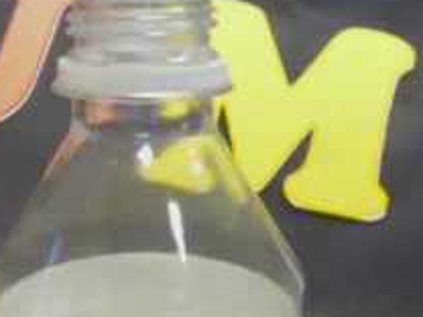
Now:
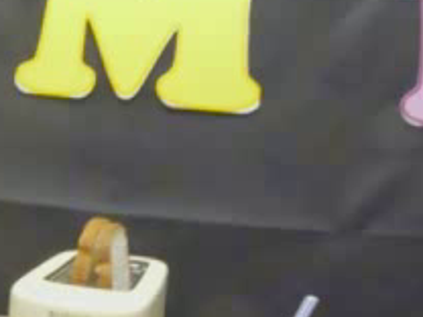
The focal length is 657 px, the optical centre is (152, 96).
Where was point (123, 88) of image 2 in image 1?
[250, 182]
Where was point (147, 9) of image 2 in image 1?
[285, 102]
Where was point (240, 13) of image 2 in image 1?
[379, 118]
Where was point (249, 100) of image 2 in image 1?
[375, 208]
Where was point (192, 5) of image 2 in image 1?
[331, 104]
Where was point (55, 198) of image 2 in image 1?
hidden
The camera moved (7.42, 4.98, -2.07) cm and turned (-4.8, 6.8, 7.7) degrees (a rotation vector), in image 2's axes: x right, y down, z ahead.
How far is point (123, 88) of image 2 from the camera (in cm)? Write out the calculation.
Match in image 1: (250, 182)
Lens distortion: too large to triangulate
Depth by eye ≈ 79.8 cm
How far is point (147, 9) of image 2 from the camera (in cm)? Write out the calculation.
Match in image 1: (285, 102)
Lens distortion: too large to triangulate
Depth by eye ≈ 81.2 cm
